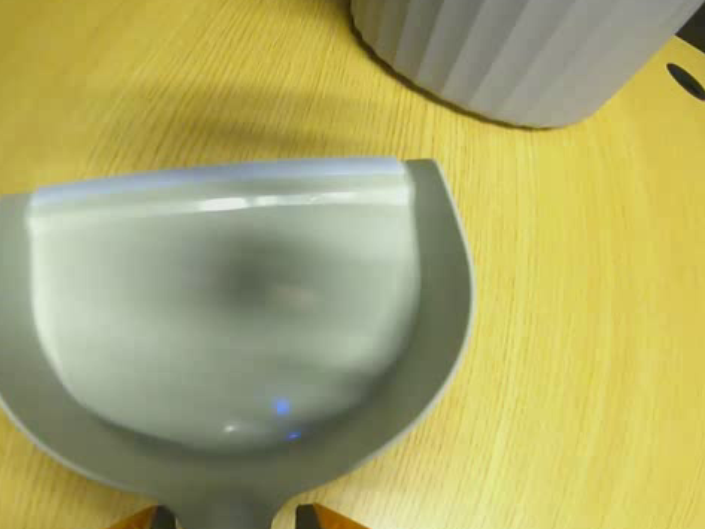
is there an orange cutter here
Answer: nope
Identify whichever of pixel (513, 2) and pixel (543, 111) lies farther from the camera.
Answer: pixel (543, 111)
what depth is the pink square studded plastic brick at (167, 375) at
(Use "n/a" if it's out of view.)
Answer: n/a
